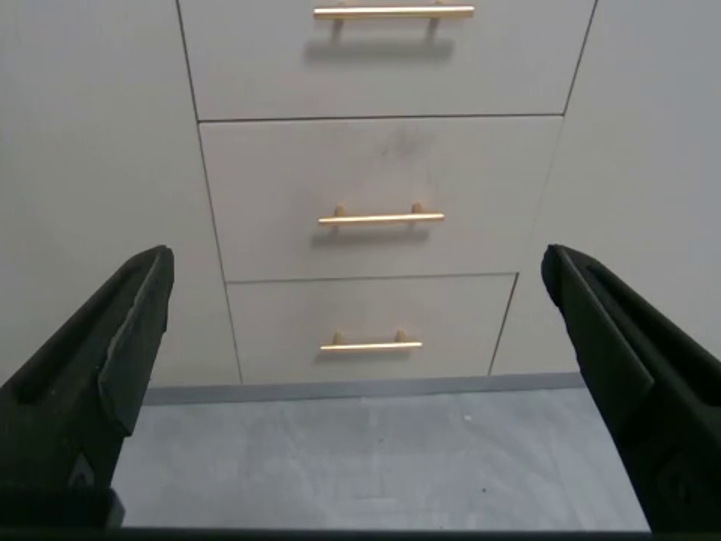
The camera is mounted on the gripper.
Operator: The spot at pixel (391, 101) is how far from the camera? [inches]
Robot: 21.5 in
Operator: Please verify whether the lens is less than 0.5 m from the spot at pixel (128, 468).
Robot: No
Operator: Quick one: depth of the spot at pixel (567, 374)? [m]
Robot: 0.907 m
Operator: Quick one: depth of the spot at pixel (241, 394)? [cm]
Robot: 84.7 cm
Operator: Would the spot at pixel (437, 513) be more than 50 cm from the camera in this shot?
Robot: Yes
